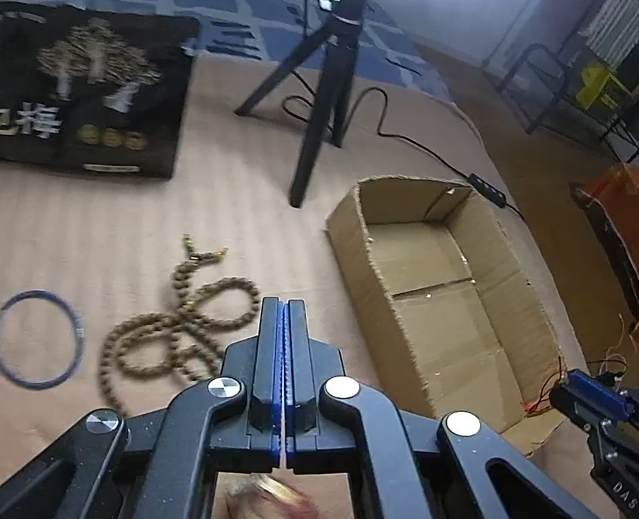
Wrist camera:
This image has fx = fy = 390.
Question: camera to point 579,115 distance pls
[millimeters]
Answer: 2151 mm.

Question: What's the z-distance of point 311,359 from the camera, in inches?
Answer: About 4 in from the camera.

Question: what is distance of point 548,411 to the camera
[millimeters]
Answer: 317 mm or so.

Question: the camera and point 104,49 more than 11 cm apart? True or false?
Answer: True

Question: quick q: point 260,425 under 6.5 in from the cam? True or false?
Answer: True

